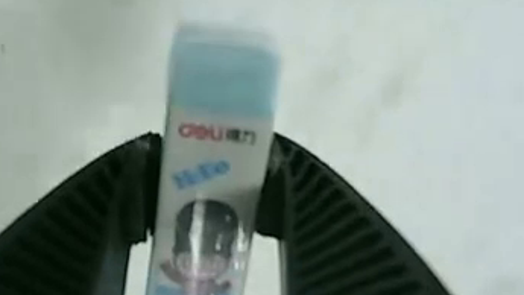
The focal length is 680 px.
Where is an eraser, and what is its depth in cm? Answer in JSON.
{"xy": [224, 79], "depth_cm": 11.8}
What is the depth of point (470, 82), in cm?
19.5
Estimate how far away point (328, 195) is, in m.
0.12
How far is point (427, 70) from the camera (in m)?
0.19
